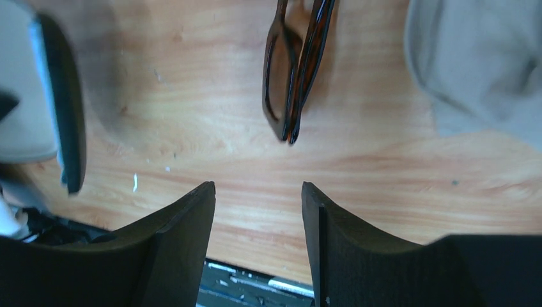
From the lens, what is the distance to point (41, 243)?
0.496 m

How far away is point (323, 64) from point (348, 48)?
0.69 inches

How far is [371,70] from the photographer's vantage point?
160 mm

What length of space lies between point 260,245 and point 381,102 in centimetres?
19.9

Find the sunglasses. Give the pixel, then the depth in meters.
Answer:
[297,71], 0.146 meters

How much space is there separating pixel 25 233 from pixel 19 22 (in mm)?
433

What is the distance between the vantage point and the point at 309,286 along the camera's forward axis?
30.2cm

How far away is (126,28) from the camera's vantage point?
0.216 m

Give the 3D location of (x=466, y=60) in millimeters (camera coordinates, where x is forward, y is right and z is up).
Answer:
(123, 90, 41)

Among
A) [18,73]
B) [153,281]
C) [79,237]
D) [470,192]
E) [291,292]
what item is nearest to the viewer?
[153,281]

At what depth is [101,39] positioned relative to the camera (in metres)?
0.233

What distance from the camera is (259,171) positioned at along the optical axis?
0.783ft

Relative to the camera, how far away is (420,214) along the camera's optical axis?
19.6cm

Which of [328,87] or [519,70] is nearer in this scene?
[519,70]

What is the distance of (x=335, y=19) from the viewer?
15.4 centimetres

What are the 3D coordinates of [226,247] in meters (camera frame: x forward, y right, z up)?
(0.324, -0.049, -0.112)

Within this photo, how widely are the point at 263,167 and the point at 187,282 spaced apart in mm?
142

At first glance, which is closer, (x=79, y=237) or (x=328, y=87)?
(x=328, y=87)
